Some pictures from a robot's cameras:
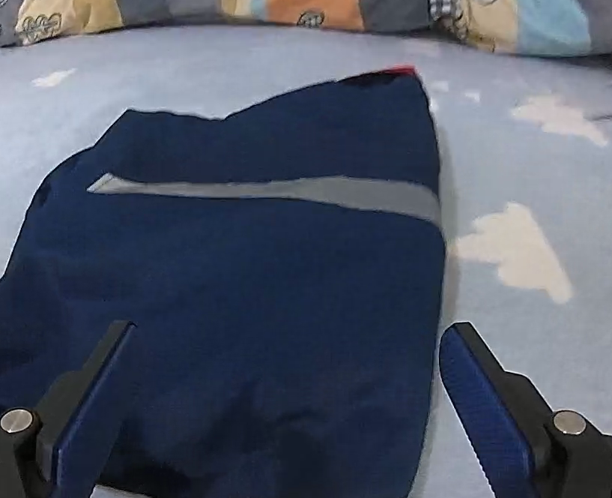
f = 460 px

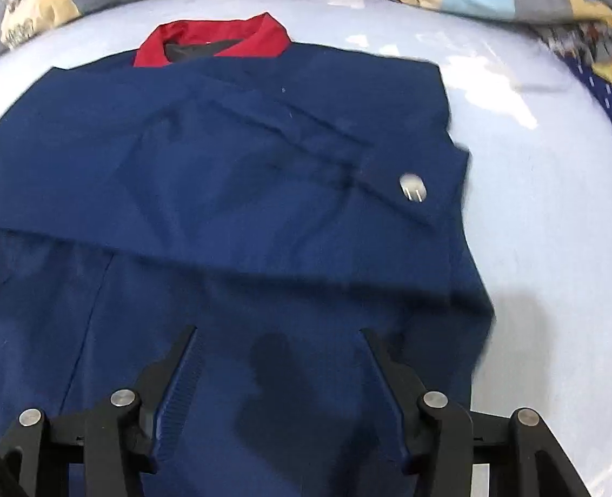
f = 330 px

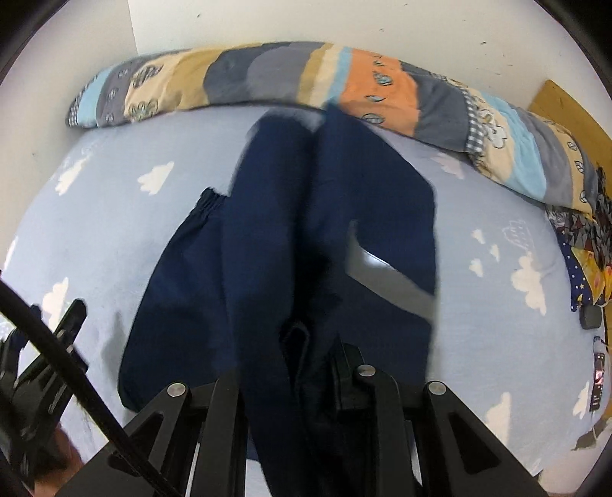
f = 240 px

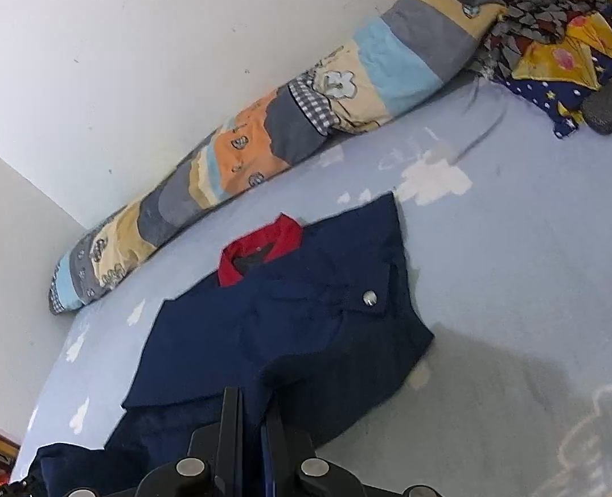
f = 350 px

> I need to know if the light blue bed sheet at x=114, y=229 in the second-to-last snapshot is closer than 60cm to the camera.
Yes
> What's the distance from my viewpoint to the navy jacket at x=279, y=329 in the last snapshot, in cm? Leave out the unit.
46.0
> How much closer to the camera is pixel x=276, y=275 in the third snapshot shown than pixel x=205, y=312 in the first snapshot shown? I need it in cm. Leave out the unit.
13.5
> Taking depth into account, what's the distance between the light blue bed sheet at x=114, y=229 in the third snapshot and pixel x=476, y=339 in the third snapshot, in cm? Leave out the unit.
57.8
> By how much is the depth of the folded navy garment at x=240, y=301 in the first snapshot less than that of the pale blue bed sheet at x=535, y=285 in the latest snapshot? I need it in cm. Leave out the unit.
6.7
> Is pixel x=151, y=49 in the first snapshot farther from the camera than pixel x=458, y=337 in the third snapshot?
Yes
